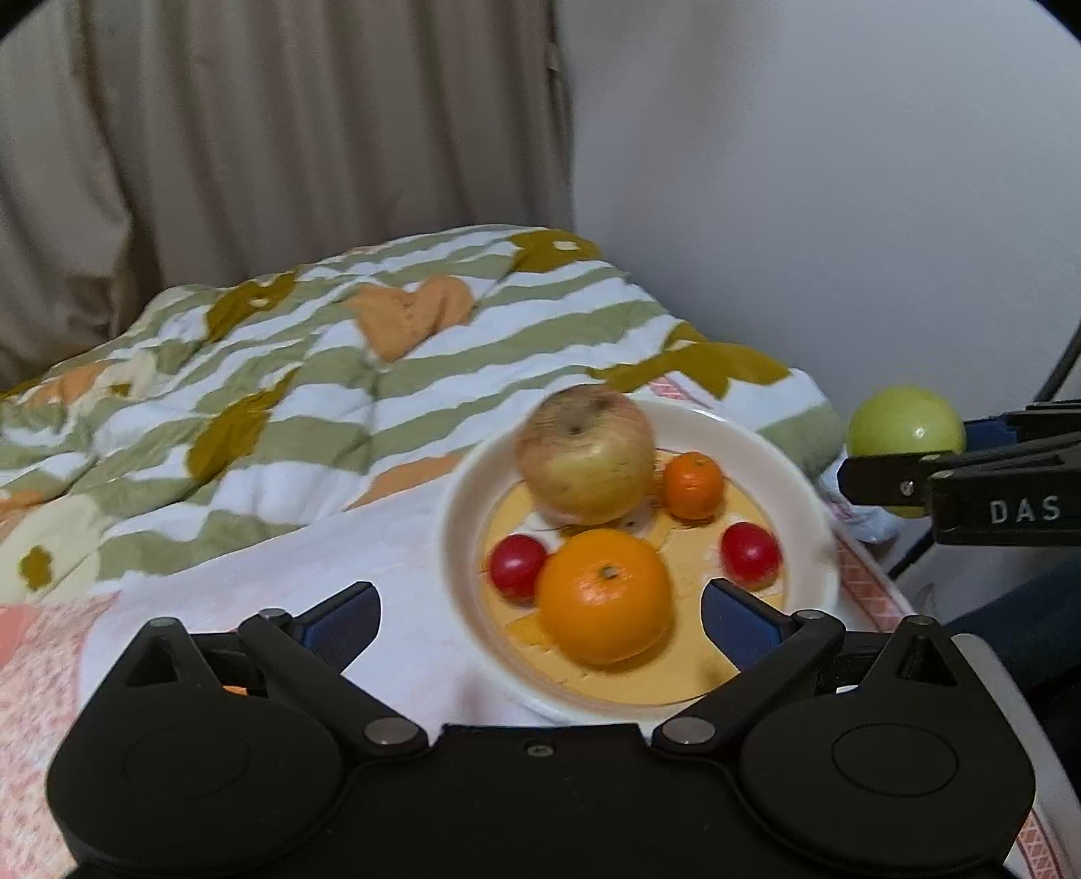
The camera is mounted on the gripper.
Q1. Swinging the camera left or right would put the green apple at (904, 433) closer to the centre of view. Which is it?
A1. right

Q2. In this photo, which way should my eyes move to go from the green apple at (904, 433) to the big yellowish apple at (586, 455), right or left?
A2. left

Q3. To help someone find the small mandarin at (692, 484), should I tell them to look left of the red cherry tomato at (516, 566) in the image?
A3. no

